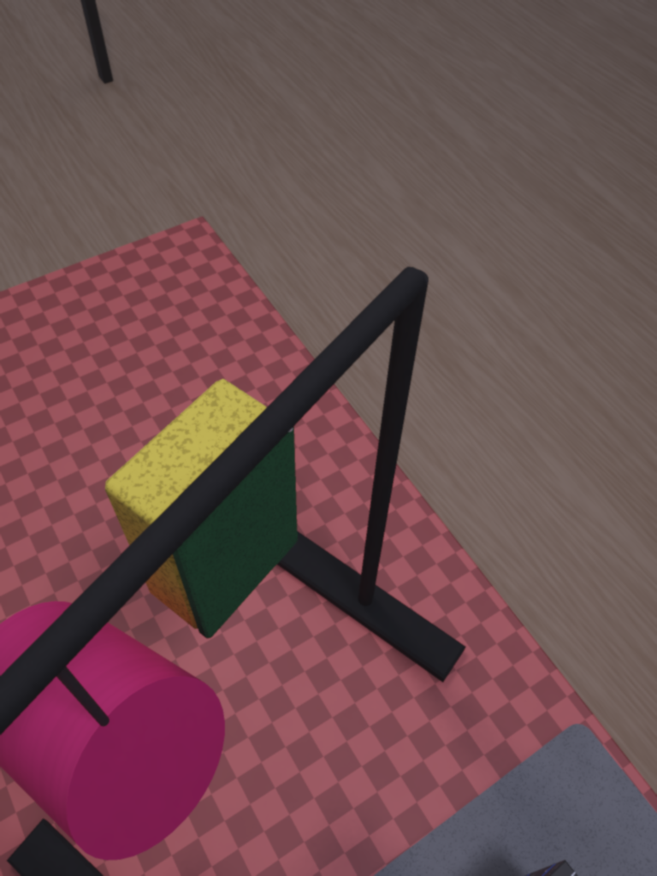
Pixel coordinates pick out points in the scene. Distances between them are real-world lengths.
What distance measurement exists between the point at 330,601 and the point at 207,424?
0.34 meters

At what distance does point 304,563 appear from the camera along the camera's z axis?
595mm

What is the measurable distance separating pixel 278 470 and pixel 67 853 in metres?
0.34

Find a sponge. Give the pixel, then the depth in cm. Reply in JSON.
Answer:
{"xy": [233, 526], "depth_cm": 28.4}

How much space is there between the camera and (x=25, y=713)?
29.8 cm

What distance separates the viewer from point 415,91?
251.4 cm

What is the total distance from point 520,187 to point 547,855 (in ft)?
6.76

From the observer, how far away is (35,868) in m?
0.48

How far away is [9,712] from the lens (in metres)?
0.21

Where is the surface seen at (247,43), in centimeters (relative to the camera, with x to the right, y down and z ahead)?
(-28.0, -136.7, 265.8)

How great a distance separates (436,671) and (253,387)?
0.992 ft

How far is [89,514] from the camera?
62.9 centimetres

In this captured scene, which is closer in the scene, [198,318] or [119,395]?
[119,395]

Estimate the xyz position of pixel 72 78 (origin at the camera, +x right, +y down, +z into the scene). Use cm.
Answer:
(-84.0, -118.0, 251.7)

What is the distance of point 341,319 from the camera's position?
1.94 m

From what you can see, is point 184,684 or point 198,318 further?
point 198,318

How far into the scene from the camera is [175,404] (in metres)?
0.69

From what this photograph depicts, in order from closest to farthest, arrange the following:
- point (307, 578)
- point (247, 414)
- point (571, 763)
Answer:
point (247, 414) < point (571, 763) < point (307, 578)
